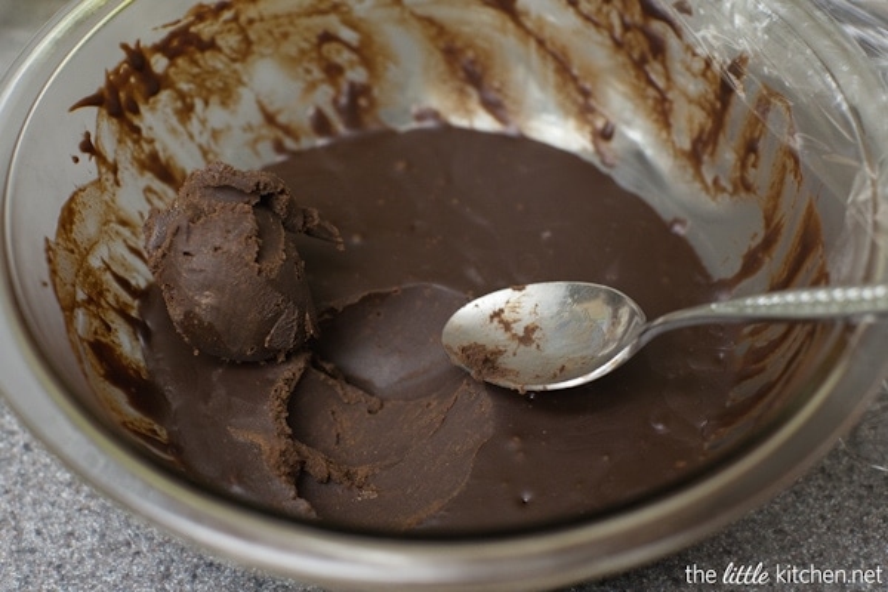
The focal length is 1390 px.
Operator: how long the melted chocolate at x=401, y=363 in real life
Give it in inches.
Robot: 5.7
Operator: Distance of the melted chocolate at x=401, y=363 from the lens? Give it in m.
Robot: 0.357
